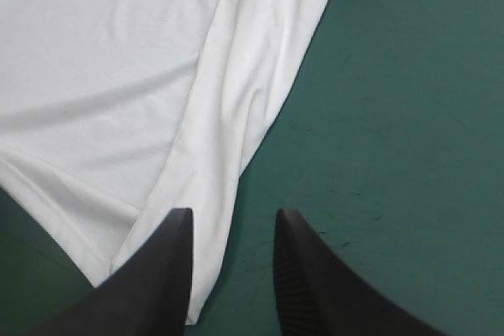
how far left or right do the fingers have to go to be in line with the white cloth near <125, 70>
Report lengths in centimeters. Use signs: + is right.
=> -11
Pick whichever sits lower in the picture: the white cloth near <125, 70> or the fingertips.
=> the fingertips
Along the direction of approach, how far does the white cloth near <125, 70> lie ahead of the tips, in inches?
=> 13
